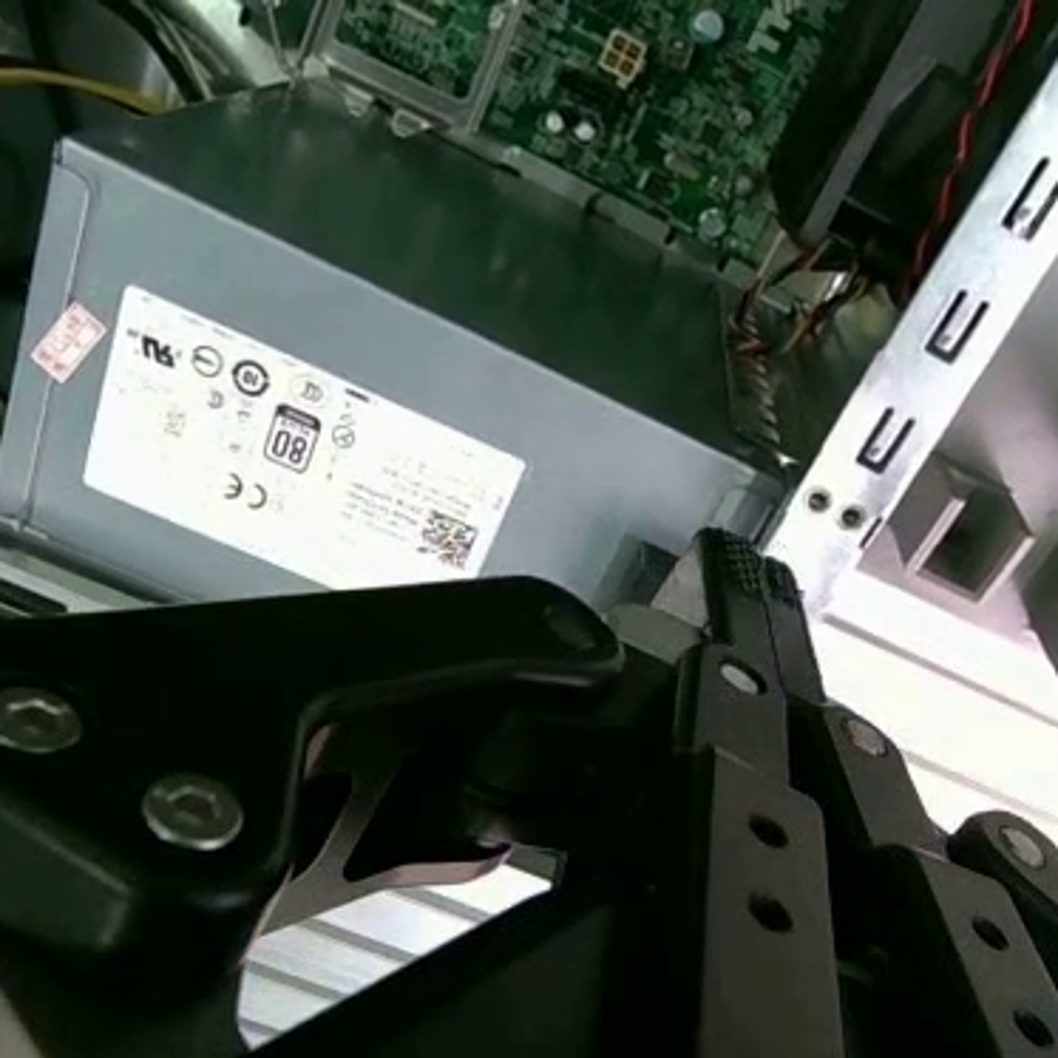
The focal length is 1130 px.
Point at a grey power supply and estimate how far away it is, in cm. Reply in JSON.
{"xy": [327, 355], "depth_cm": 20.5}
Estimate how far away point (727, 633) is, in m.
0.140
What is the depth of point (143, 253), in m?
0.196
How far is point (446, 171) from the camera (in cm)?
28.9
